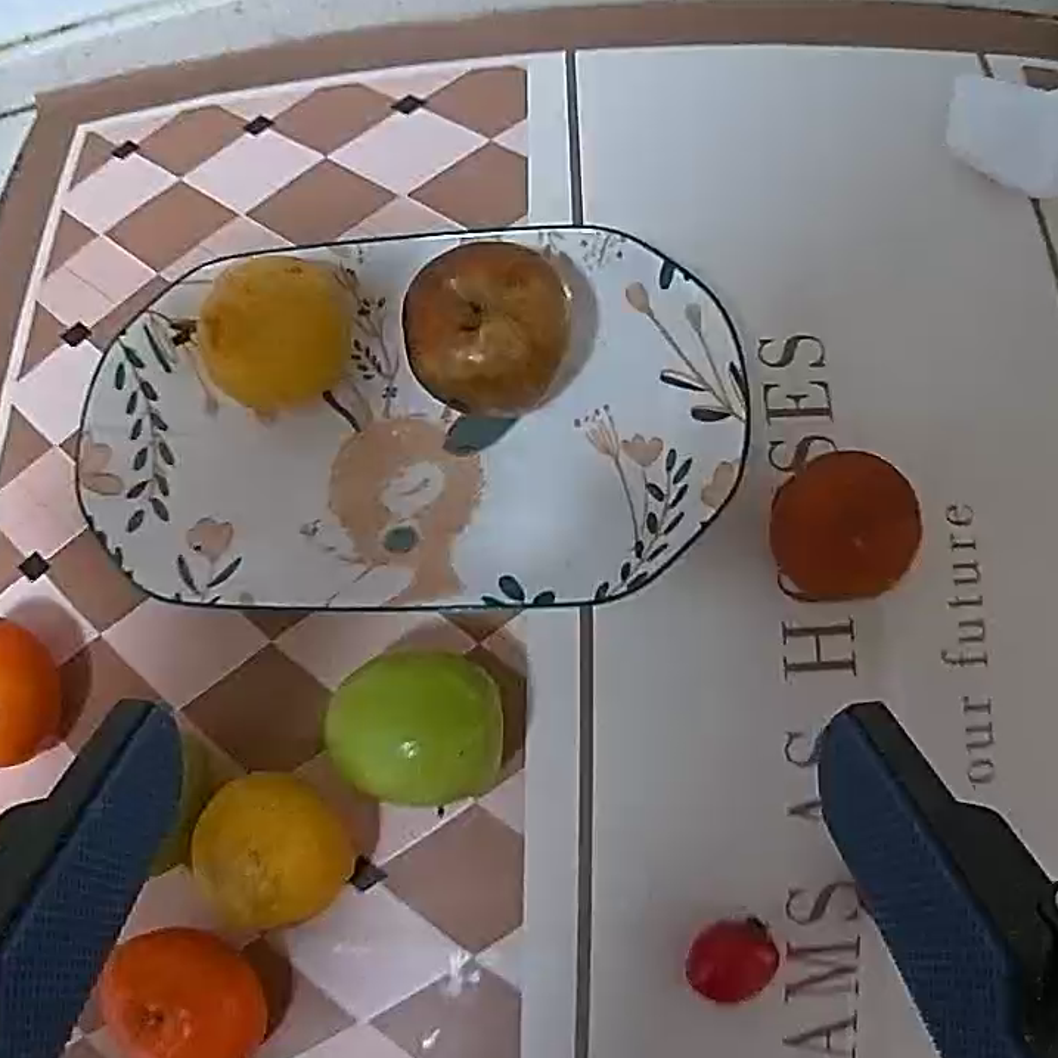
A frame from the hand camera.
Compared with the darker orange at <844, 526>, is the brownish apple further right or left in the photo? left
which way does the yellow citrus need to move to get to the small red fruit at <731, 959>? left or right? right
Someone wants to drag the yellow citrus to the oval flower-patterned plate at <579, 487>. Do they drag it right or left in the picture? right
